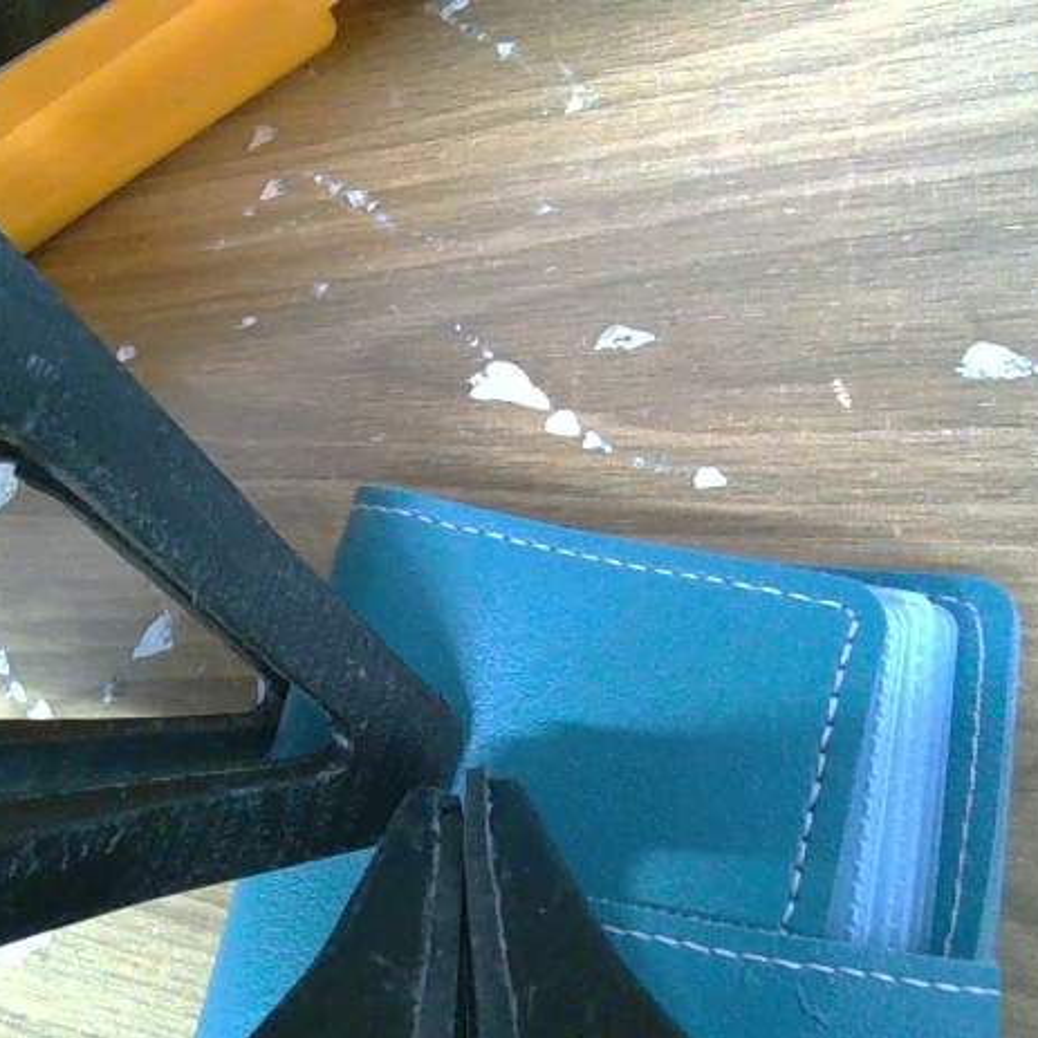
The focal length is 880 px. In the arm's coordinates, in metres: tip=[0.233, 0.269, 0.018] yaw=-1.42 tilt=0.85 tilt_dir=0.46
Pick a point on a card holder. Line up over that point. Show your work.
Card holder: at (637, 673)
Where the gripper would land: (516, 844)
Error right in the image ≈ 0.020 m
Error up in the image ≈ 0.017 m
Image right, in the arm's axes = (cos(yaw), sin(yaw)) = (cos(-1.42), sin(-1.42)) = (0.150, -0.989)
Image up, in the arm's axes = (-sin(yaw), cos(yaw)) = (0.989, 0.150)
Move = error right × image right + error up × image up = 0.020 × (0.150, -0.989) + 0.017 × (0.989, 0.150) = (0.020, -0.017) m
Goal = tip + move = (0.233, 0.269) + (0.020, -0.017) = (0.253, 0.252) m
Distance to move = √(0.020² + (-0.017)²) = 0.026 m
Already lined up (within 0.02 m)? 0.026 ≥ 0.02, so no
